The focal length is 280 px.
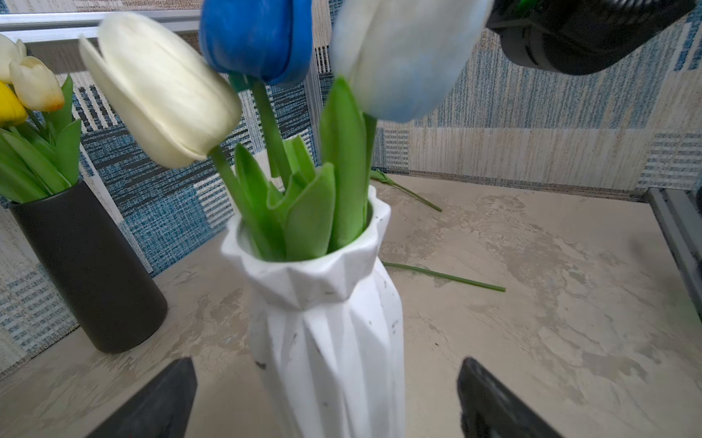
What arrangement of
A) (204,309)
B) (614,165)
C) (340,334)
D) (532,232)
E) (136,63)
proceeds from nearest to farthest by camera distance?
(136,63)
(340,334)
(204,309)
(532,232)
(614,165)

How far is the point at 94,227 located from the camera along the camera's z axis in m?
0.30

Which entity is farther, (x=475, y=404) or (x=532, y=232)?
(x=532, y=232)

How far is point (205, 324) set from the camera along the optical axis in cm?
38.6

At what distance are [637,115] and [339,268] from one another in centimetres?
67.7

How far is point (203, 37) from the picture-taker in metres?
0.08

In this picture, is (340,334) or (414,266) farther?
(414,266)

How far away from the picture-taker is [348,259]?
0.317ft

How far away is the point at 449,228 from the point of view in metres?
0.52

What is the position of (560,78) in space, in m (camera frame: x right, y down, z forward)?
(0.378, -0.241, 0.546)

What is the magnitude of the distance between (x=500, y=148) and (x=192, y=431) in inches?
28.10

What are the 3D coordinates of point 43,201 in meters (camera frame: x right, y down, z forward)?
(-0.329, -0.017, 0.262)

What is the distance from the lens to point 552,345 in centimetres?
32.5

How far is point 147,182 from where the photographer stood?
0.49 meters

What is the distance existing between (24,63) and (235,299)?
0.34 meters

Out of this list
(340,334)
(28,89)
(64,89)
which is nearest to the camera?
(340,334)

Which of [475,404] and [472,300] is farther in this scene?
[472,300]

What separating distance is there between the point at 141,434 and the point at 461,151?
0.73 metres

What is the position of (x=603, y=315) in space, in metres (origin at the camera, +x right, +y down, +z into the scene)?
(0.287, 0.103, 0.351)

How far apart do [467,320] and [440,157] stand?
46.1cm

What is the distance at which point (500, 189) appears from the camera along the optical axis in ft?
2.03

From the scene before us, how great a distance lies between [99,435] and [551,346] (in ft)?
1.27

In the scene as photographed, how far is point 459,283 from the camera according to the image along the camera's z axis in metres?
0.41
